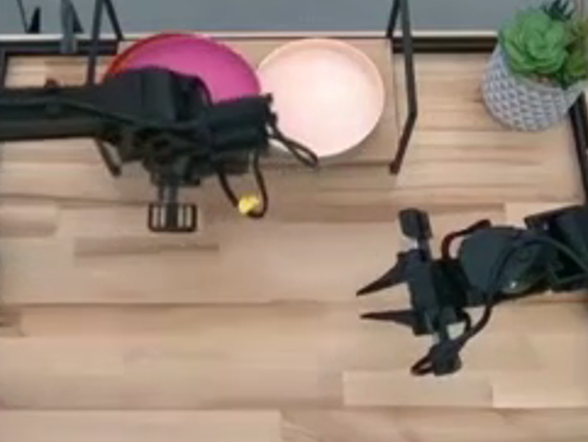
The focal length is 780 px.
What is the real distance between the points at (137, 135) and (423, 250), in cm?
35.5
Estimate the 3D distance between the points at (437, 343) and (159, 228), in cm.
32.8
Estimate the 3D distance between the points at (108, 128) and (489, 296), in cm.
42.8
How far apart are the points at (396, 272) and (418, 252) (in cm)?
3.4
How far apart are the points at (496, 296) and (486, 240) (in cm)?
9.8
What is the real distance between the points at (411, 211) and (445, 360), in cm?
16.2
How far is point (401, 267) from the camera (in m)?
0.854
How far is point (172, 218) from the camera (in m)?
0.876
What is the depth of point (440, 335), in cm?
84.7
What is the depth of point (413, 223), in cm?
85.4
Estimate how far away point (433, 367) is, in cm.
81.9
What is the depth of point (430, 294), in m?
0.779
